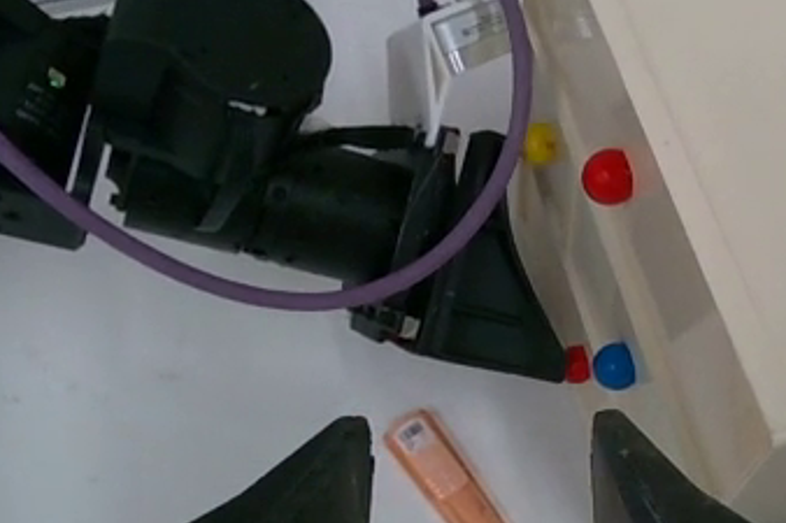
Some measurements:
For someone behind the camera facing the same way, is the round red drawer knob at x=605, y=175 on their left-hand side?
no
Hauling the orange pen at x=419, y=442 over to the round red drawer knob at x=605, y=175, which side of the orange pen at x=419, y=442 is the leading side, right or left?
right
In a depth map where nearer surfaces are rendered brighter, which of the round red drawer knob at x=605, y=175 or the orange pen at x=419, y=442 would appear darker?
the orange pen
